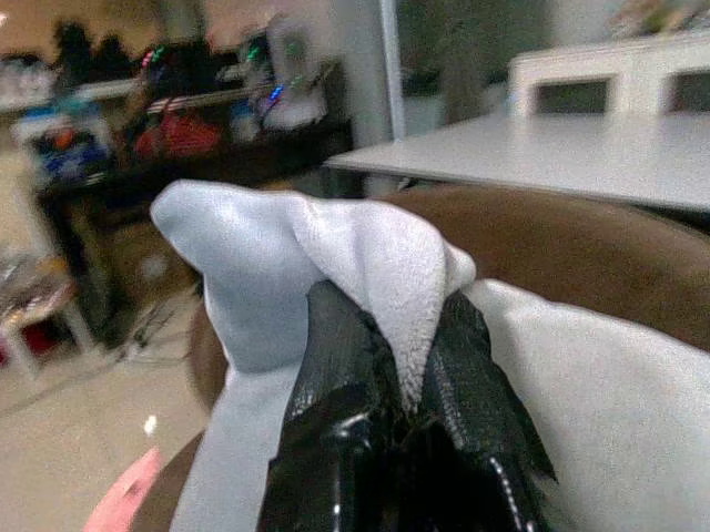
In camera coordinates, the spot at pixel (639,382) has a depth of 8.7 centimetres.
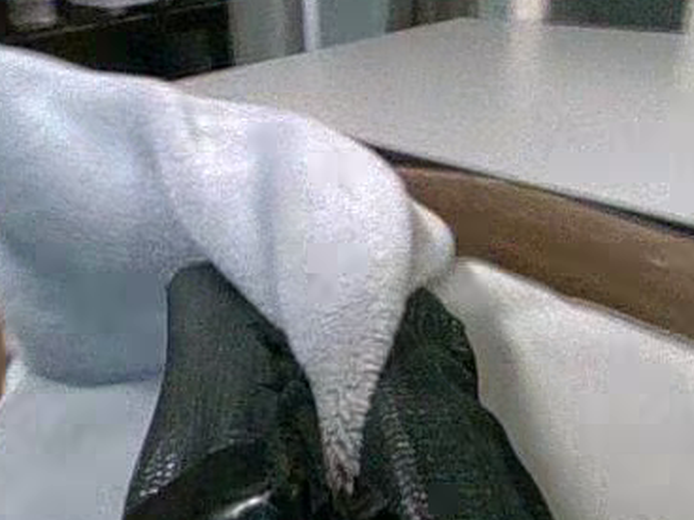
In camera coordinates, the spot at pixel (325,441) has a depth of 6.5 centimetres.
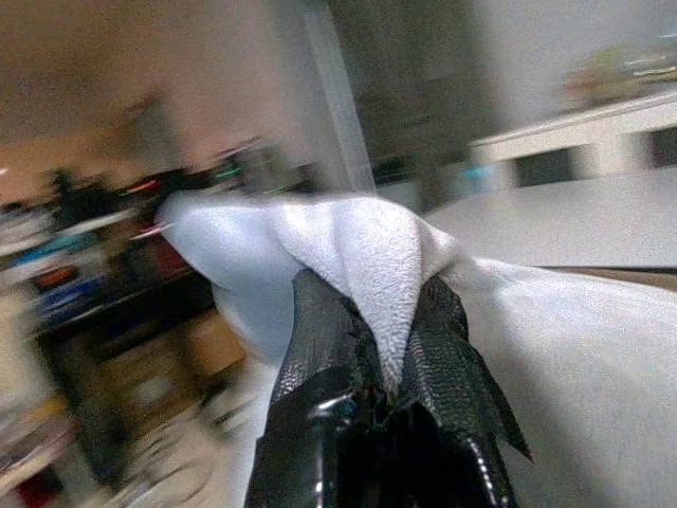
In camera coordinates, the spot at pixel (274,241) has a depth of 10.7 centimetres.
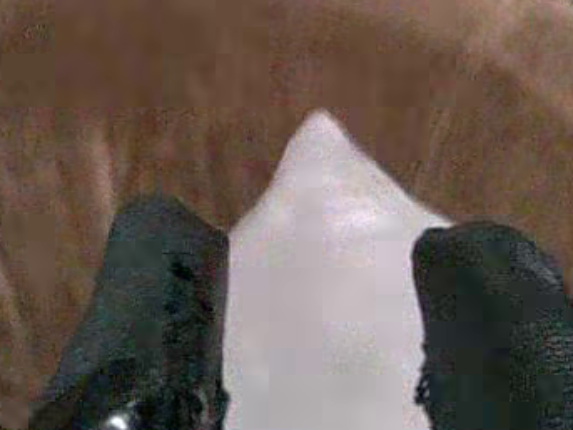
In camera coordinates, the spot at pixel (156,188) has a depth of 42.6 centimetres.
